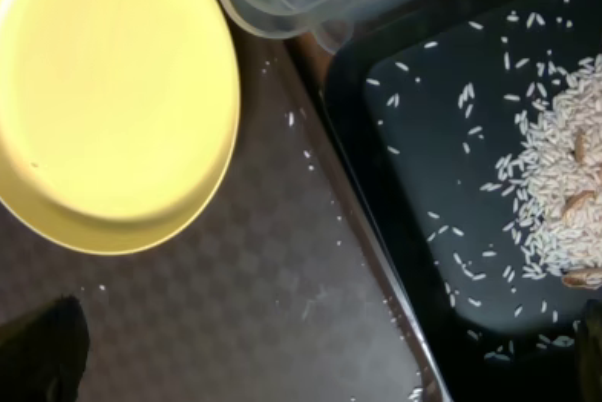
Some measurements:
Which way is the black tray located at (518, 396) from the gripper, left or right? Return JSON.
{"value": "right"}
Give the horizontal offset in the image from the fingertips to the yellow plate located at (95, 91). [cm] Return JSON. Positive means left.
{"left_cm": 13.4}
Along the tool's pointing axis, how far past the tip is the black tray located at (518, 396)? [cm] Return JSON.
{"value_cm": 10.4}
Forward gap along the tool axis between gripper tips and the yellow plate? [cm] Return JSON.
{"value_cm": 20.5}
Point the gripper at the black tray located at (518, 396): going by the camera picture, up or down? Return JSON.
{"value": "down"}
